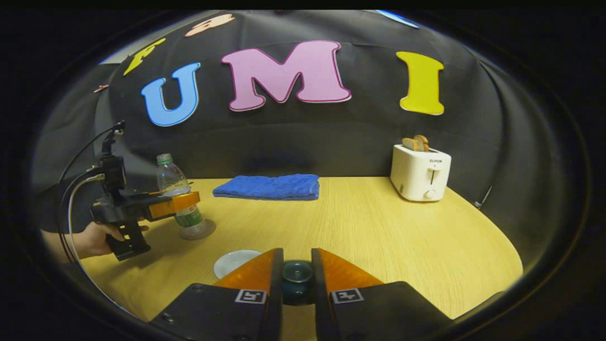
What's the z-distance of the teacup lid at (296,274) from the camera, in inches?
About 3.9 inches.
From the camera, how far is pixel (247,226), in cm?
About 35.0 centimetres.
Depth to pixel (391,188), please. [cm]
About 48.4 centimetres.
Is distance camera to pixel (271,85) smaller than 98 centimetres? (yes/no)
Yes.
